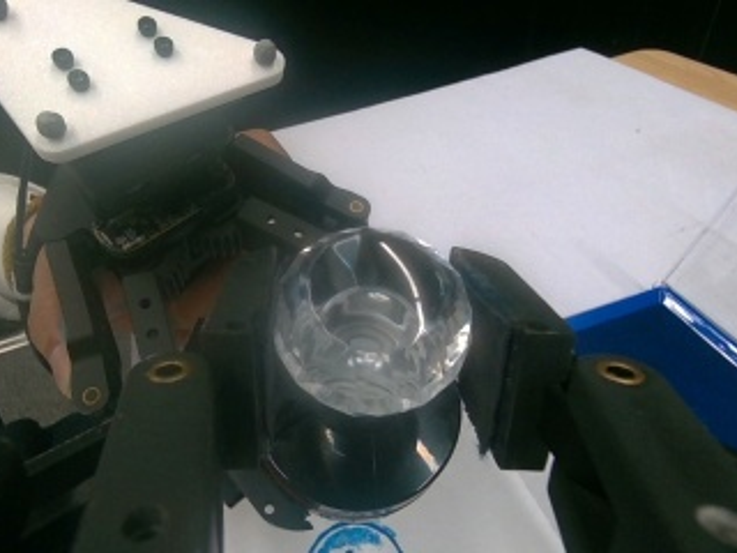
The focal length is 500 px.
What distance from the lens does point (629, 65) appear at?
1.817 ft

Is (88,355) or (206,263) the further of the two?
(206,263)

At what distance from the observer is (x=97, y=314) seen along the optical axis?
5.51 inches

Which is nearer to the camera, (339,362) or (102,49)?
(339,362)

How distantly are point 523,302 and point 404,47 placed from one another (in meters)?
1.17

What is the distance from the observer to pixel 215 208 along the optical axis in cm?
16.4

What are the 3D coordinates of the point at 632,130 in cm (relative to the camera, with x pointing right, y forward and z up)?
(21.2, 42.4, 11.8)

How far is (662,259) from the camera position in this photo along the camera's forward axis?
0.31 meters

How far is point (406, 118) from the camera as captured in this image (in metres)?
0.47

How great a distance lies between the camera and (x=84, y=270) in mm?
145

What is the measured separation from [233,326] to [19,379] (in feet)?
4.38

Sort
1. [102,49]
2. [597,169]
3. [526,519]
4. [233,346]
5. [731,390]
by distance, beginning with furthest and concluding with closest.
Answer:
1. [597,169]
2. [731,390]
3. [526,519]
4. [102,49]
5. [233,346]

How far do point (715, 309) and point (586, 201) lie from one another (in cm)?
10.9

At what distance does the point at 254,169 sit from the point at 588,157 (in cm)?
31.1

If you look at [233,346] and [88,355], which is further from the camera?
[88,355]

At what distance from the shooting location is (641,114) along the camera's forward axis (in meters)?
0.44

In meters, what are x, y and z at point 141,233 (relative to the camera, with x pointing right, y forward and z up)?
(-0.071, 0.151, 0.013)

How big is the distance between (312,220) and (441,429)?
9.5cm

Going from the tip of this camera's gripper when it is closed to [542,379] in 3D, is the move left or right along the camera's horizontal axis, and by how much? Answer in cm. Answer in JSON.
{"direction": "right", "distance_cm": 2.7}

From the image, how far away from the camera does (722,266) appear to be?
305mm

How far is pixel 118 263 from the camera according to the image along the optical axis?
14.8 cm

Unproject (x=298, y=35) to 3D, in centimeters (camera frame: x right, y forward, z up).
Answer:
(-14.2, 98.9, 48.1)

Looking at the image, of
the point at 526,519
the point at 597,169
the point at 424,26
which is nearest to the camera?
the point at 526,519

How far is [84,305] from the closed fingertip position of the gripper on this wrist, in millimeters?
84

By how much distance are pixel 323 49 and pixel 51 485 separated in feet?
3.59

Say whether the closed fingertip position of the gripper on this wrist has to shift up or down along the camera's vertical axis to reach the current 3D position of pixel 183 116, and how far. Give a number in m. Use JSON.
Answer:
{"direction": "up", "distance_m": 0.048}

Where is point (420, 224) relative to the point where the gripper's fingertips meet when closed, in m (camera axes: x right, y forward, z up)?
(0.036, 0.239, 0.042)
